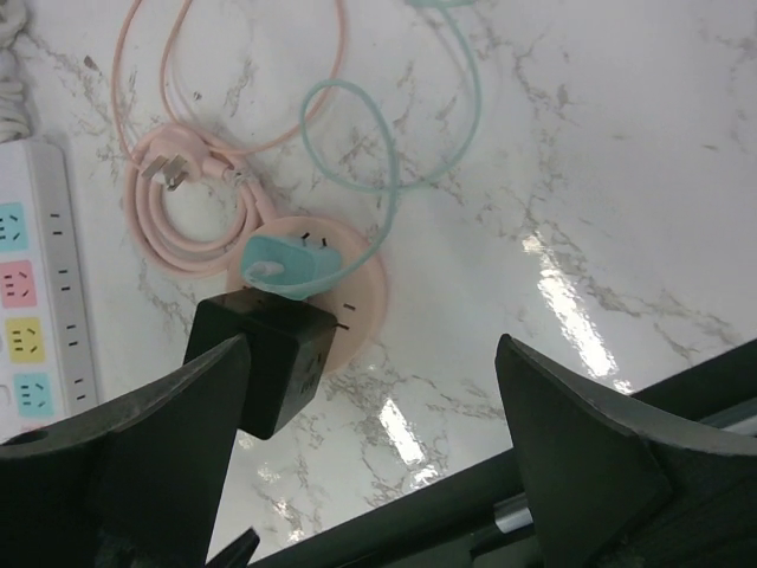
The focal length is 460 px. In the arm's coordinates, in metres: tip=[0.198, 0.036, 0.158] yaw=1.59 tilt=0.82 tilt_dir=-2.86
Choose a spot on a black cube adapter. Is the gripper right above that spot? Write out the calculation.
Black cube adapter: at (288, 334)
Going straight down, the gripper lands at: (435, 298)
Gap right in the picture ≈ -0.059 m
Gap up in the picture ≈ -0.009 m
Picture right, in the arm's axes = (cos(yaw), sin(yaw)) = (cos(1.59), sin(1.59)) = (-0.019, 1.000)
Picture up, in the arm's axes = (-sin(yaw), cos(yaw)) = (-1.000, -0.019)
Move = gap right · picture right + gap up · picture up = -0.059 · (-0.019, 1.000) + (-0.009) · (-1.000, -0.019) = (0.010, -0.059) m
Goal = tip + move = (0.198, 0.036) + (0.010, -0.059) = (0.208, -0.023) m
Length of the move = √(0.010² + (-0.059)²) = 0.060 m
Lined up (within 0.02 m)? 0.060 ≥ 0.02, so no
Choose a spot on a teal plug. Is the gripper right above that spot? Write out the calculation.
Teal plug: at (275, 260)
Going straight down, the gripper lands at: (435, 298)
Gap right in the picture ≈ -0.073 m
Gap up in the picture ≈ 0.026 m
Picture right, in the arm's axes = (cos(yaw), sin(yaw)) = (cos(1.59), sin(1.59)) = (-0.019, 1.000)
Picture up, in the arm's axes = (-sin(yaw), cos(yaw)) = (-1.000, -0.019)
Move = gap right · picture right + gap up · picture up = -0.073 · (-0.019, 1.000) + 0.026 · (-1.000, -0.019) = (-0.025, -0.073) m
Goal = tip + move = (0.198, 0.036) + (-0.025, -0.073) = (0.173, -0.037) m
Length of the move = √((-0.025)² + (-0.073)²) = 0.077 m
Lined up (within 0.02 m)? 0.077 ≥ 0.02, so no
